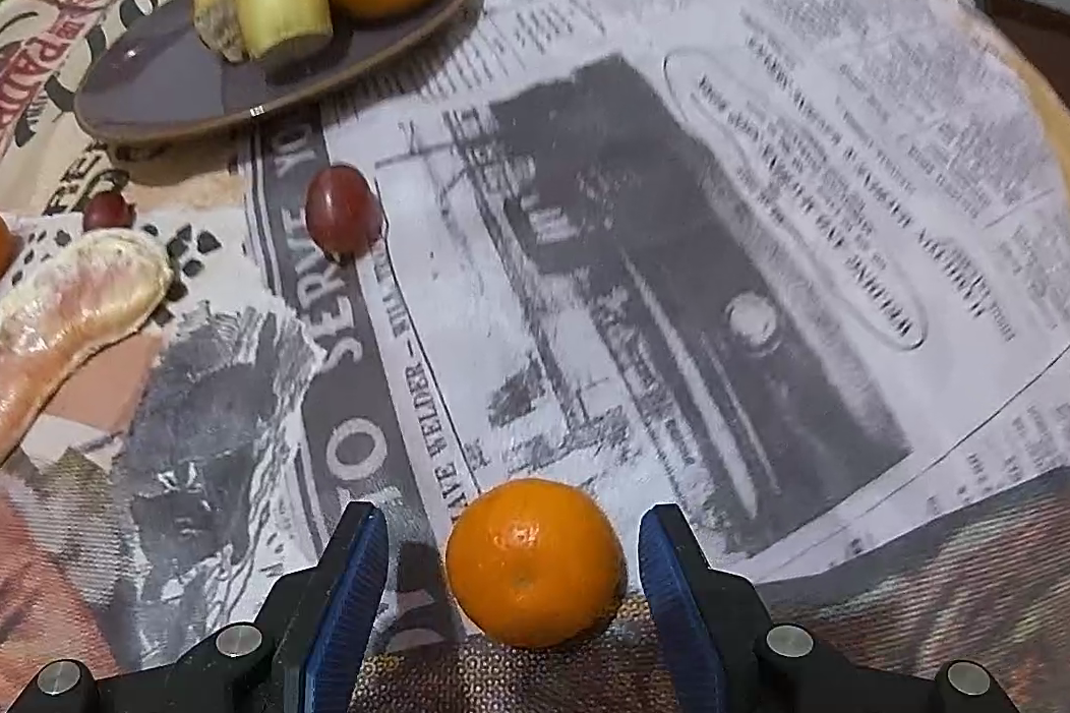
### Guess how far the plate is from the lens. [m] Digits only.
0.243

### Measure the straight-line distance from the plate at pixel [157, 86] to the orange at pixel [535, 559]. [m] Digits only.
0.274

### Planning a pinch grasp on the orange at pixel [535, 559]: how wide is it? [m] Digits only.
0.033

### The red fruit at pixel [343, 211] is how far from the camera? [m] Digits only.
0.174

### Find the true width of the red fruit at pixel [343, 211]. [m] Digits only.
0.022

